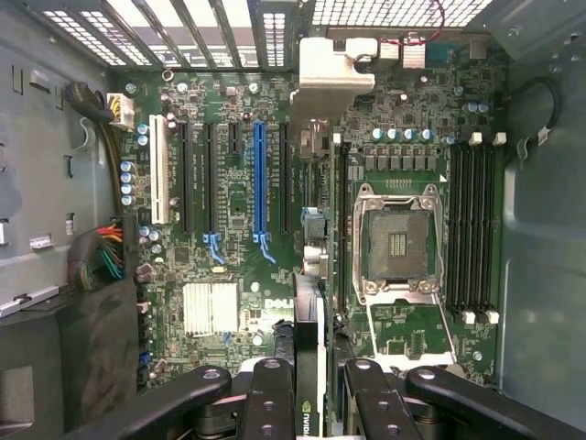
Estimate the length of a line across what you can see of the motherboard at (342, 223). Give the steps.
Physical span ≈ 30.2 cm
Edge pixels: (139, 231), (499, 217)
Span in the image = √((499 - 139)² + (231 - 217)²) = 360 px
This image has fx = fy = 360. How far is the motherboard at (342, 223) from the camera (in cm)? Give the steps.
Depth = focal length × physical span / span in the image = 360 × 30.2 / 360 = 30.2 cm
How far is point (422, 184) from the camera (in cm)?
30.3
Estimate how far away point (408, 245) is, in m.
0.305
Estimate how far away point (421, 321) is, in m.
0.313
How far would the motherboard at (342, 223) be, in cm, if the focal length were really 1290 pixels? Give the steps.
Depth = focal length × physical span / span in the image = 1290 × 30.2 / 360 = 108.2 cm
